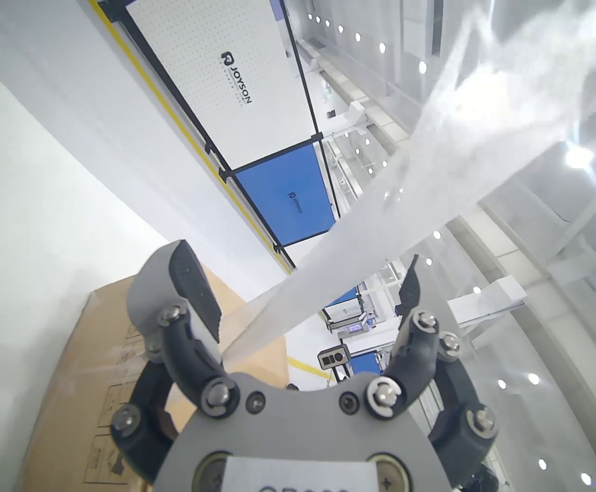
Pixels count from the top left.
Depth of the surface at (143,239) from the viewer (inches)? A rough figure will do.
16 in
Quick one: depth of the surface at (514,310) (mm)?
5883 mm
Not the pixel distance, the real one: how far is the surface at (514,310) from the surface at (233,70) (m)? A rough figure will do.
8.34 m
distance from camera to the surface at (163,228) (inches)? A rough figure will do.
53 in
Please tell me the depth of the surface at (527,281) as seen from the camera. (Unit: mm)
5506 mm
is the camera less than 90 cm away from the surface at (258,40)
no
